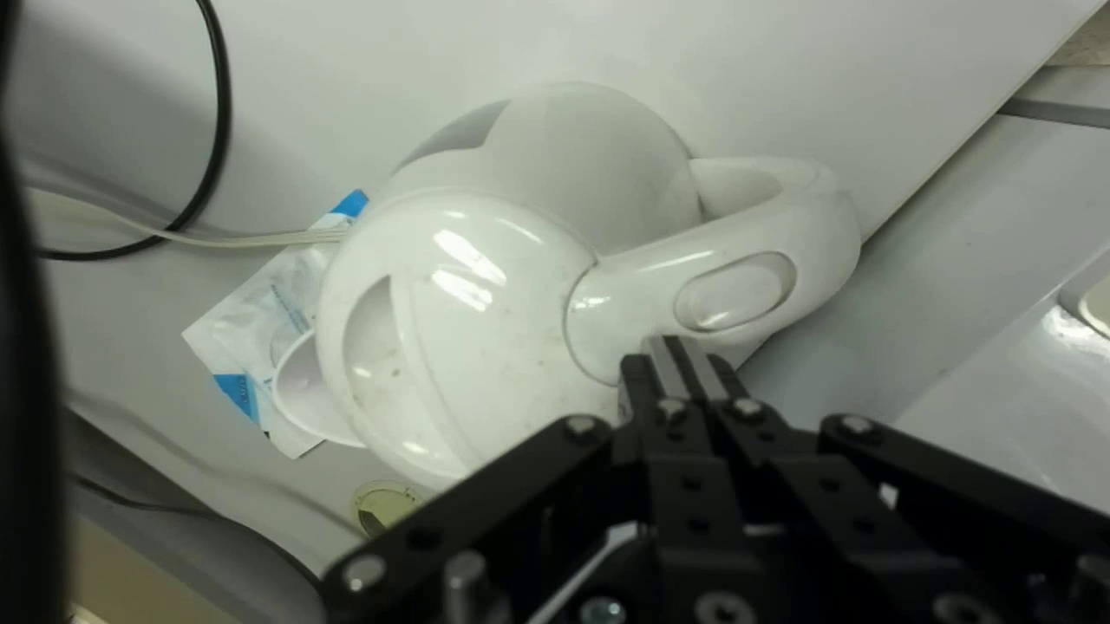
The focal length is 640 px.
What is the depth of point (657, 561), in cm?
8.6
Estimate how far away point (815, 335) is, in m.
0.390
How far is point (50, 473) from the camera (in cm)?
49.3
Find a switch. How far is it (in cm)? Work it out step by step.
Position in the image: (735, 292)
Edges: (676, 317), (796, 271)
Span in the image = √((796 - 676)² + (317 - 271)²) = 129 px
Real span ≈ 3.6 cm
Distance from the camera = focal length · real span / span in the image = 640 · 3.6 / 129 = 17.9 cm
